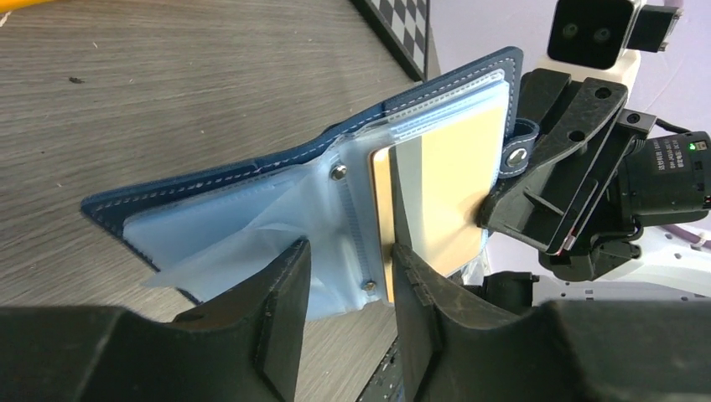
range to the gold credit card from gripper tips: 5 cm
